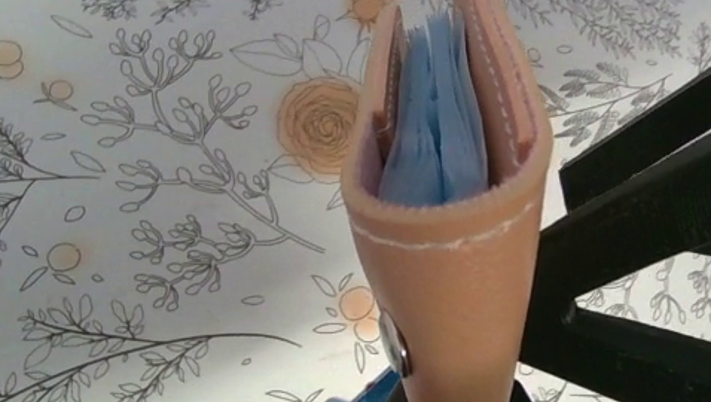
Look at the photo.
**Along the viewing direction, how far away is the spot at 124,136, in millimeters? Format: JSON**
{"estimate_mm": 226}

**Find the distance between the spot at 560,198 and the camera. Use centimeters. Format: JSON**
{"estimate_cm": 25.8}

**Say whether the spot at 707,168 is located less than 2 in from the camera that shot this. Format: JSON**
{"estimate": false}

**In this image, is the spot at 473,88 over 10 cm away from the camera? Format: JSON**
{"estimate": false}

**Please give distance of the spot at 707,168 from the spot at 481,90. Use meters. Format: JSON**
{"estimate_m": 0.029}

